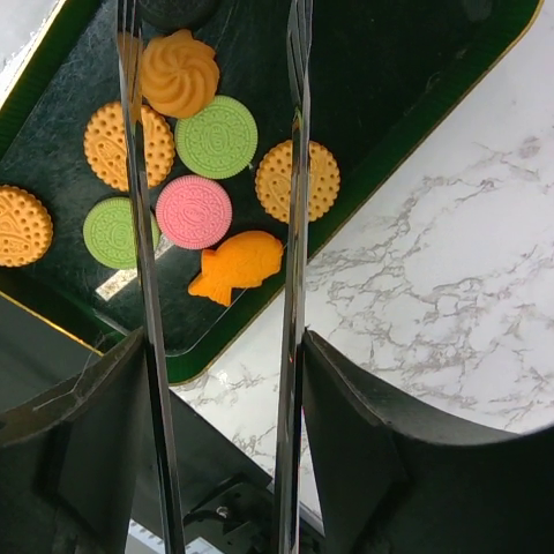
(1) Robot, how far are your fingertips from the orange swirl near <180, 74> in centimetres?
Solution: ~14.3 cm
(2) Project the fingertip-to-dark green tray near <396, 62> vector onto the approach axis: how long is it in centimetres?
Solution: ~16.6 cm
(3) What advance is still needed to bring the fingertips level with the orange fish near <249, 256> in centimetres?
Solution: ~10.1 cm
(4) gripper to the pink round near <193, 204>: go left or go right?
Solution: left
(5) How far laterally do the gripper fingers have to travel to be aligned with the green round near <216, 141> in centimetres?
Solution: left: 0.4 cm
